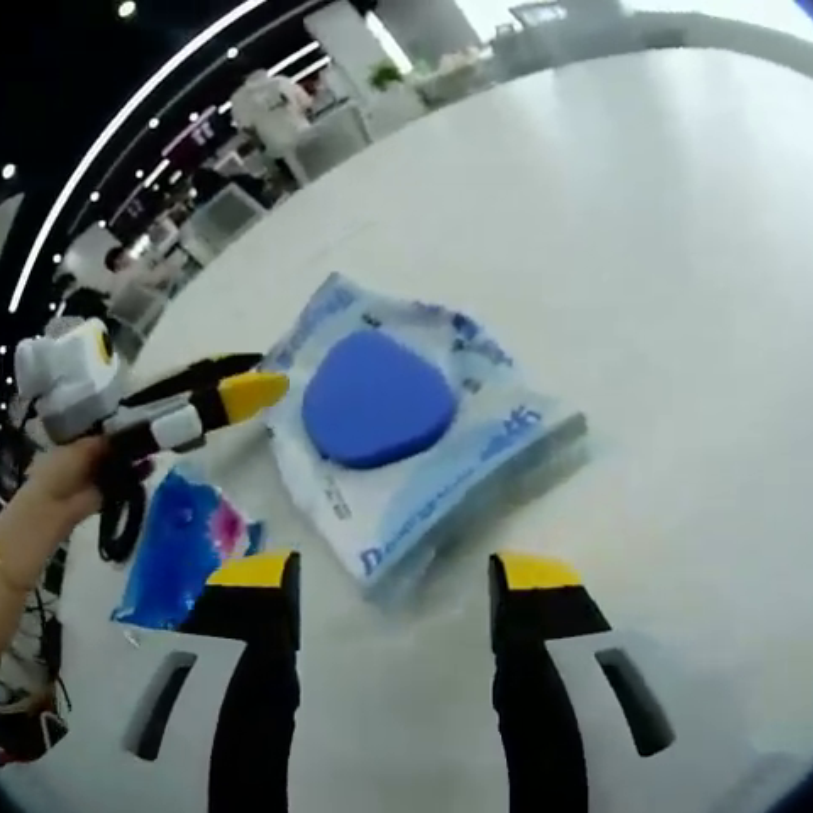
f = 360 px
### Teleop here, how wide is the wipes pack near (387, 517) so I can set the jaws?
~0.123m

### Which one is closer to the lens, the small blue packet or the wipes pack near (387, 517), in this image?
the wipes pack

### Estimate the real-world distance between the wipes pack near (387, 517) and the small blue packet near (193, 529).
~0.142m

